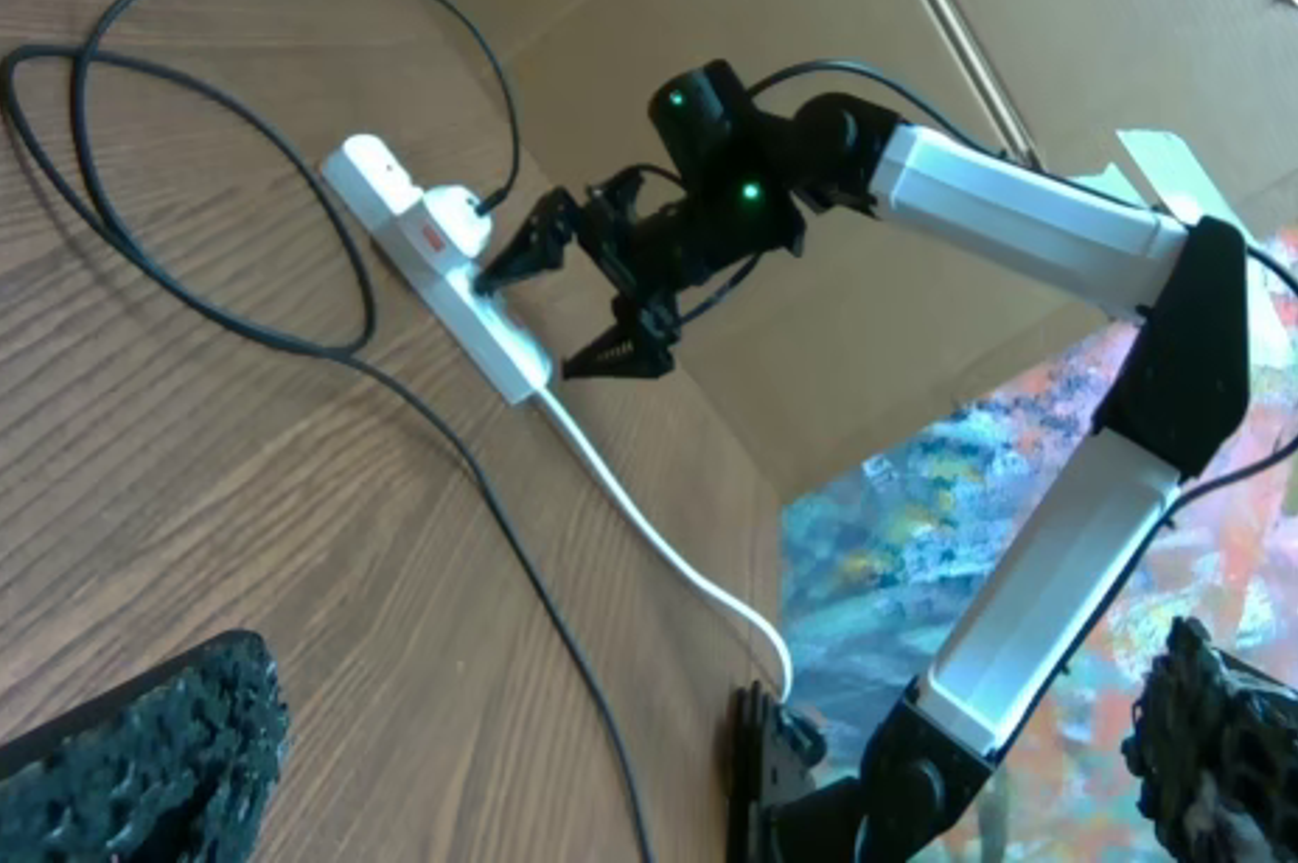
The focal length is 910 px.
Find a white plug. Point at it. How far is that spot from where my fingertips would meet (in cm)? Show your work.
Where the fingertips would meet: at (719, 683), depth: about 9.5 cm
White plug: at (424, 222), depth: about 57.7 cm
Forward = object depth - fingertip depth = 57.7 - 9.5 = 48.2 cm
Right of the fingertips: about -19.2 cm
Down from the fingertips: about -12.1 cm
Total distance = sqrt(forward^2 + right^2 + down^2) = sqrt(48.2^2 + (-19.2)^2 + (-12.1)^2) = 53.3 cm
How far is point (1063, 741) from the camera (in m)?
1.229
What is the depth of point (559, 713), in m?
0.495
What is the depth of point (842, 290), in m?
1.008
